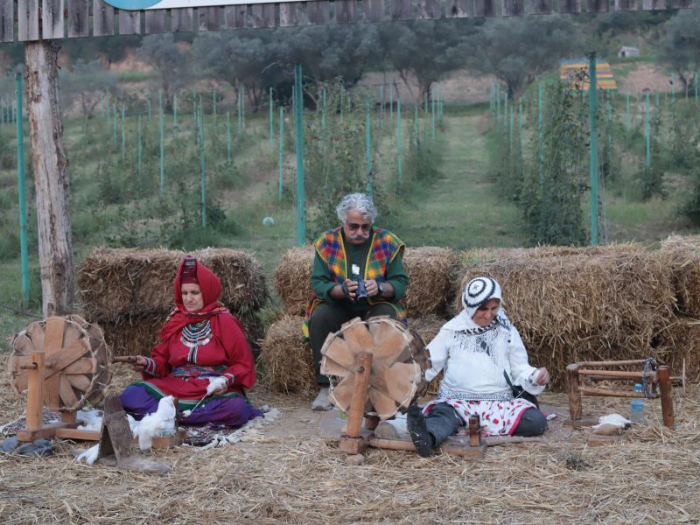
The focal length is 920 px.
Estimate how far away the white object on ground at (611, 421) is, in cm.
537.5
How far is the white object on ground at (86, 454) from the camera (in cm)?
509.6
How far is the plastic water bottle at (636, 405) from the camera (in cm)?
566.8
